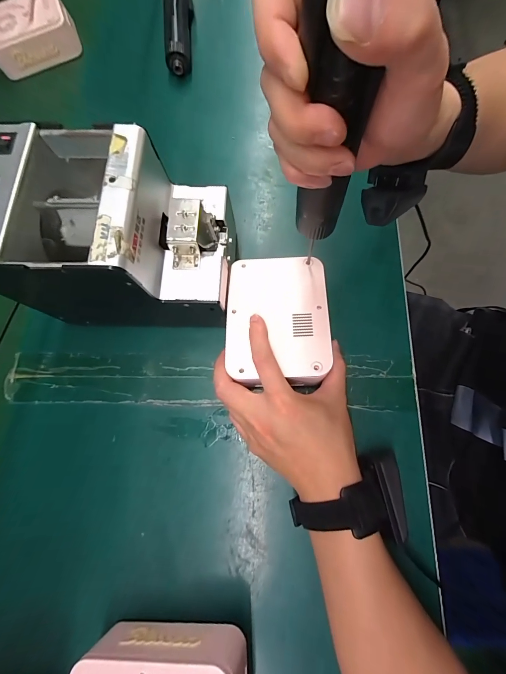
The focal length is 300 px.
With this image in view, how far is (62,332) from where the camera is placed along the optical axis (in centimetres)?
35.7

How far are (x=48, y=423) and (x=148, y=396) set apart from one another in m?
0.15

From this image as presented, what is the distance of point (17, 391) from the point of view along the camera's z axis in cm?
34.9

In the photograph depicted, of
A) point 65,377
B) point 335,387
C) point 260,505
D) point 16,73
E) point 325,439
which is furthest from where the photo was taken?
point 16,73

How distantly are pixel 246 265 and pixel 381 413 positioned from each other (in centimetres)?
21.0

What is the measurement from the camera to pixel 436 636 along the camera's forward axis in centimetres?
21.9

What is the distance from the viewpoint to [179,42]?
0.41 metres

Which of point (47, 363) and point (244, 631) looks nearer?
point (244, 631)

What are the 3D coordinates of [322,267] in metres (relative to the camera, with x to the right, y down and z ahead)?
(0.072, -0.071, 0.298)

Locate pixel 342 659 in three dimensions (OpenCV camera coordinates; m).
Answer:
(0.066, 0.235, 0.220)

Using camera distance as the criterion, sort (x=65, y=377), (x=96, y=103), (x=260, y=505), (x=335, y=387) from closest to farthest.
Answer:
(x=335, y=387) < (x=260, y=505) < (x=65, y=377) < (x=96, y=103)

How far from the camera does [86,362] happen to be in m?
0.35

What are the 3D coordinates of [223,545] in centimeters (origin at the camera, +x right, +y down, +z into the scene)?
(-2.6, 19.9, 29.4)

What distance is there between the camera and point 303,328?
278 millimetres

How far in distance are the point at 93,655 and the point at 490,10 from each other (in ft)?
7.75

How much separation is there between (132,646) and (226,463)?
0.475ft

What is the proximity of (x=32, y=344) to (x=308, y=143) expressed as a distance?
36.5cm

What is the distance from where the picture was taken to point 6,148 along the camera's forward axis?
9.26 inches

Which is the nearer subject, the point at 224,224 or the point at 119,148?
the point at 119,148

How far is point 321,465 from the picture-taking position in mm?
239

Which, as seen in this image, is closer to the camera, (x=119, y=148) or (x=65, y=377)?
(x=119, y=148)

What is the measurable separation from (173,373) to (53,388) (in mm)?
130

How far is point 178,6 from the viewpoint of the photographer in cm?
41.9
